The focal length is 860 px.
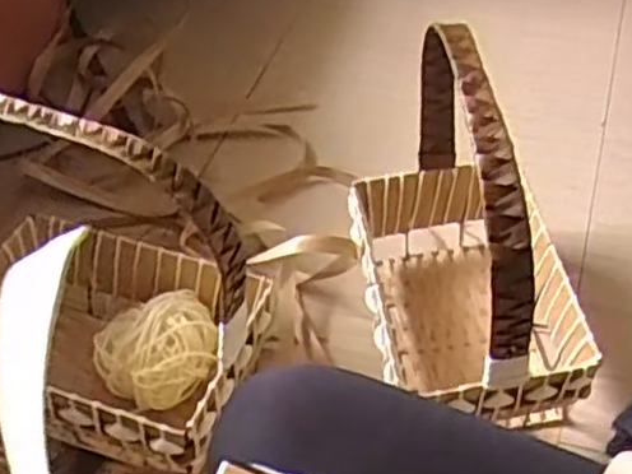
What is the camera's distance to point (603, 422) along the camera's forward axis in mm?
1077

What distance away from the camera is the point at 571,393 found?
0.977 metres

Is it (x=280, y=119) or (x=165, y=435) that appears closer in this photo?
(x=165, y=435)

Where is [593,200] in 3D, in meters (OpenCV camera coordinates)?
(0.434, -0.057, 1.322)

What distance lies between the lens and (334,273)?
1227mm

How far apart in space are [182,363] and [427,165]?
42.6 cm

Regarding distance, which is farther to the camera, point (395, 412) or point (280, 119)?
point (280, 119)

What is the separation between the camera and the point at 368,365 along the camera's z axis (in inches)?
46.41

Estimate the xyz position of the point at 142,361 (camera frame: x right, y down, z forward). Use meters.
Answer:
(-0.201, 0.144, 1.023)

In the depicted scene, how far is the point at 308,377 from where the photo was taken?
0.557m

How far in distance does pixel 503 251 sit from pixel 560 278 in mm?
333

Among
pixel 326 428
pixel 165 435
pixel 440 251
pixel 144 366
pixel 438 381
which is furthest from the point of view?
pixel 440 251

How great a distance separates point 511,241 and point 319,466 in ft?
1.042

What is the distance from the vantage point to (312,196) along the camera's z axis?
1439 mm

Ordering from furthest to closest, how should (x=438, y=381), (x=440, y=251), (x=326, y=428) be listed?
(x=440, y=251) > (x=438, y=381) > (x=326, y=428)

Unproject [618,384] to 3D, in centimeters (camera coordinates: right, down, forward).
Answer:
(39.6, 19.3, 110.8)

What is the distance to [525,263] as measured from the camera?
0.774 metres

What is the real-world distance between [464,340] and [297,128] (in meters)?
0.528

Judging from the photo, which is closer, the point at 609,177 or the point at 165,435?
the point at 165,435

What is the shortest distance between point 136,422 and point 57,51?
0.925m

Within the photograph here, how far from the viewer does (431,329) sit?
1.178m

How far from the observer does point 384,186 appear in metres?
1.174

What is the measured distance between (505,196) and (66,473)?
632 millimetres
